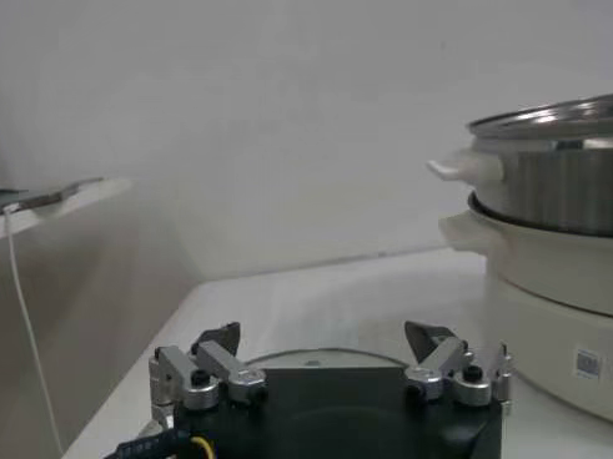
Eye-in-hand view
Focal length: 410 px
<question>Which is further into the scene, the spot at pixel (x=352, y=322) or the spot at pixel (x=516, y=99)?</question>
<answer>the spot at pixel (x=516, y=99)</answer>
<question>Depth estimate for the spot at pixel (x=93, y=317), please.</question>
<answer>around 77.8 cm</answer>
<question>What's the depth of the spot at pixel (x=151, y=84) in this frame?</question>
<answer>around 66.7 cm</answer>
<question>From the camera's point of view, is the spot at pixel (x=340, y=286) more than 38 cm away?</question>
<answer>yes</answer>
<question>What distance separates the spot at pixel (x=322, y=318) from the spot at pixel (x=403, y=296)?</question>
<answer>around 11.7 cm</answer>
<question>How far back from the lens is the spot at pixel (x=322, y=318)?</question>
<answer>around 53.5 cm</answer>
